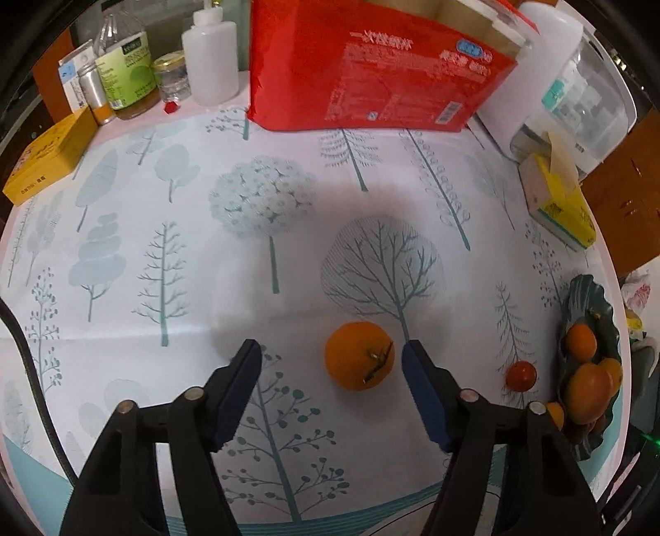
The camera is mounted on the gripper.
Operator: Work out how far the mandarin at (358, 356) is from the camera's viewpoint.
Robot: 12.6 centimetres.
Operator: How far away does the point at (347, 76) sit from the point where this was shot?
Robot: 16.0 centimetres.
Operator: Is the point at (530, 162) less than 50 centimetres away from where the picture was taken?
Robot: Yes.
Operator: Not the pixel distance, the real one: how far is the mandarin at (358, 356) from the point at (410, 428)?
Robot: 7.5 centimetres.
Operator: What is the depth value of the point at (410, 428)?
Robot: 14.4 centimetres.
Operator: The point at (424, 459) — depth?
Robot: 13.6 centimetres.
